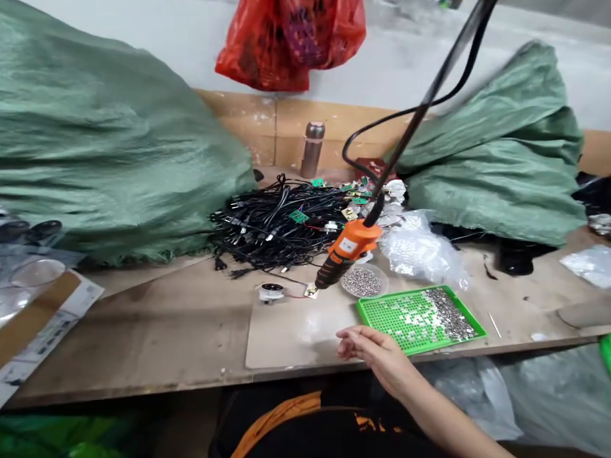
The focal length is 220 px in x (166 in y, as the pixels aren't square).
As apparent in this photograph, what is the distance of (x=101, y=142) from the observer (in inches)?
14.48

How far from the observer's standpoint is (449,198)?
653mm

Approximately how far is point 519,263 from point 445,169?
43.7 centimetres

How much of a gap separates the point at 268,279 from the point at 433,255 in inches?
16.51

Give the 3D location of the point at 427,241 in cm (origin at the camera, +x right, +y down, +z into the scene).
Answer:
(31.4, 4.3, 56.5)

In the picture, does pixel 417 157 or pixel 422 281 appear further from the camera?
pixel 417 157

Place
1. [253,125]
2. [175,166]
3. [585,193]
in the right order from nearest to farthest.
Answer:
[175,166] → [253,125] → [585,193]

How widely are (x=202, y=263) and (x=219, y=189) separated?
0.816 ft

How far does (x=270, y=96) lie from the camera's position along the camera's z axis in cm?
71.7

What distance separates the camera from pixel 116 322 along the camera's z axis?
0.455 meters

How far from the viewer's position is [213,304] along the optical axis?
49.7cm

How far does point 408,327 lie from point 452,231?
0.453 meters

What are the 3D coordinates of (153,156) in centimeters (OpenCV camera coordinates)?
(-29.2, -18.7, 43.6)

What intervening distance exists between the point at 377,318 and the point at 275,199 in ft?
1.456

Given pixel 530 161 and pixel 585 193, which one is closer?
pixel 530 161

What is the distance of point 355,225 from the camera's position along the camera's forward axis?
232 mm

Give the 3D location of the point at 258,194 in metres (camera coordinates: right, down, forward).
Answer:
(-0.122, -0.120, 0.592)

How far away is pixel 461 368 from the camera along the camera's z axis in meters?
0.735

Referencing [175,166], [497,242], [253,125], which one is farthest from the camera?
[253,125]

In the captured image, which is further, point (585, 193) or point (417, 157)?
point (585, 193)

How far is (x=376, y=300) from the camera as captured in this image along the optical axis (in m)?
0.529

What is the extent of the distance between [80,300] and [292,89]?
33.79 inches

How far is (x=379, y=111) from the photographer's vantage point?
81.1 centimetres
